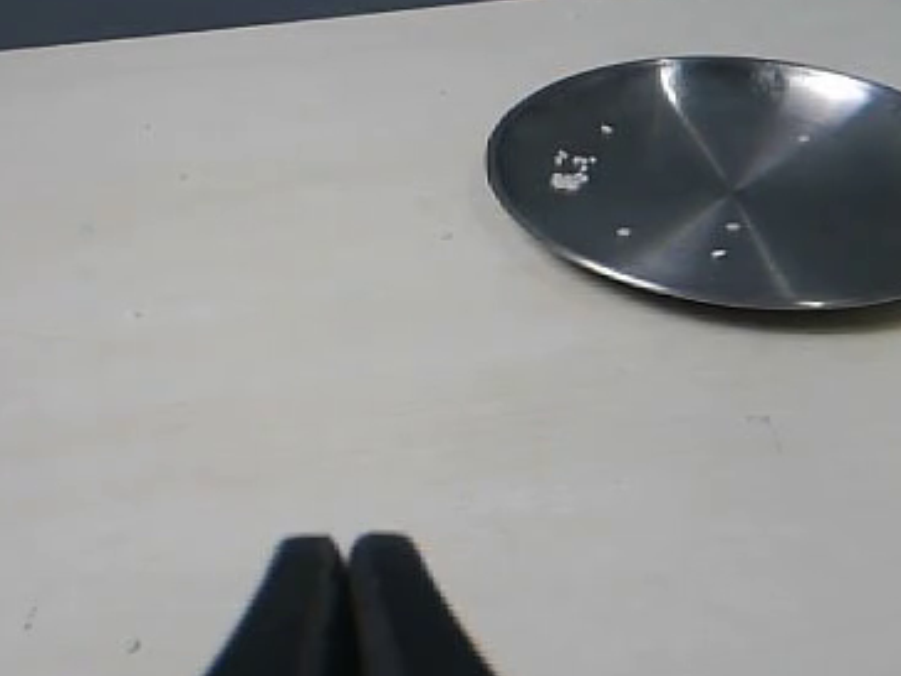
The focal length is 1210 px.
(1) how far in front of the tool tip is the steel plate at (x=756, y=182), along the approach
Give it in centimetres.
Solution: ~38.2 cm
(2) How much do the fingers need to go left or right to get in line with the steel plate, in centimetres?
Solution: 17.2 cm to the right
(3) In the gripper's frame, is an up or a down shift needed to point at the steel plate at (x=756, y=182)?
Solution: down
